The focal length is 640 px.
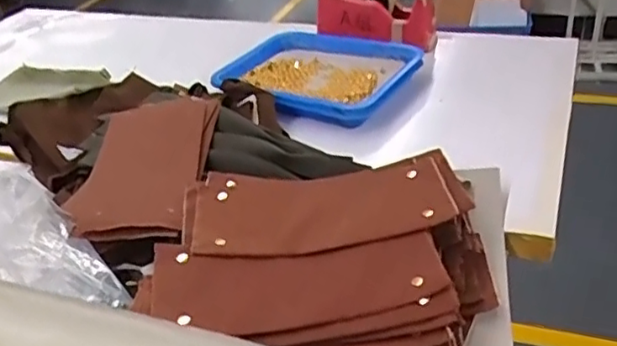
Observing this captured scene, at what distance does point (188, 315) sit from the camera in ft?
1.726

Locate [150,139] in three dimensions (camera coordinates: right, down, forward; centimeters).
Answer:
(-18.1, -3.8, 73.0)

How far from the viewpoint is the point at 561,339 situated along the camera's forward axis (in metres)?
1.386

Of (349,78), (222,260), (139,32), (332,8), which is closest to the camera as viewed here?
(222,260)

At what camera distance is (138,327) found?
14.5 cm

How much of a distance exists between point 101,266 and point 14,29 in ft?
2.950

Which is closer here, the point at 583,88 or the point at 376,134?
the point at 376,134

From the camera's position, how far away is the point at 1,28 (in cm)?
131.3

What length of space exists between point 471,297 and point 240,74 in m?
0.572

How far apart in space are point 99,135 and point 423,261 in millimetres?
464

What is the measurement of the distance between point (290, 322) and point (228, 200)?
0.553 ft

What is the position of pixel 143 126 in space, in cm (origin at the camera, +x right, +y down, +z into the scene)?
(-19.5, -5.5, 75.5)

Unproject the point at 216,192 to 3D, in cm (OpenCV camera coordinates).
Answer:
(-9.4, 2.0, 65.5)

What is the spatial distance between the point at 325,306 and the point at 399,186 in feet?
0.527

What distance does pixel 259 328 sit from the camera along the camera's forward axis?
529 millimetres

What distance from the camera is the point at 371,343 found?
51.7 cm

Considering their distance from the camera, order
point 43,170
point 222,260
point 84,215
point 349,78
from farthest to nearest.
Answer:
point 349,78 → point 43,170 → point 84,215 → point 222,260

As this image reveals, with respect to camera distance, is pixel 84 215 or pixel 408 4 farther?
pixel 408 4

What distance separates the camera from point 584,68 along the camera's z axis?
2530mm

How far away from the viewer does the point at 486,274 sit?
23.89 inches

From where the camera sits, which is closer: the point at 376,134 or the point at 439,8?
the point at 376,134

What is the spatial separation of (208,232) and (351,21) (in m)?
0.566

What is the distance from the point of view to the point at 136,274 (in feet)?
2.134
